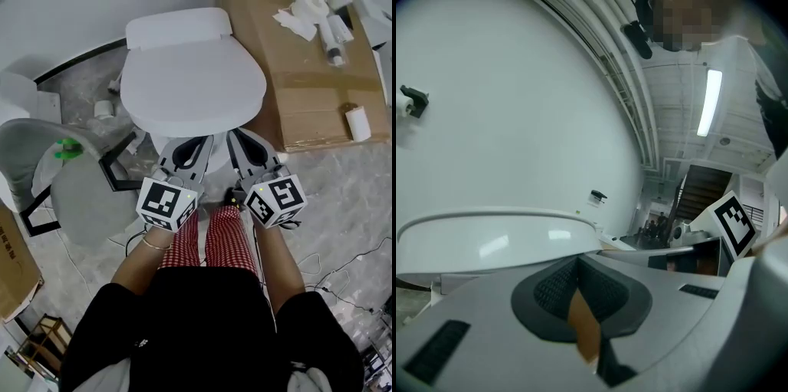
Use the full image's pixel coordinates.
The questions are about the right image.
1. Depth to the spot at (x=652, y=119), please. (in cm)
162.7 centimetres
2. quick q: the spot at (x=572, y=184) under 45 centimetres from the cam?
no
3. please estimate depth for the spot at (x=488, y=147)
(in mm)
470 millimetres
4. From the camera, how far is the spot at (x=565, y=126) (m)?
0.885 metres
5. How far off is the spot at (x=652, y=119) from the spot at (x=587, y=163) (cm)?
143.0 centimetres
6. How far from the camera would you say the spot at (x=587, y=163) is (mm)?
1242 millimetres
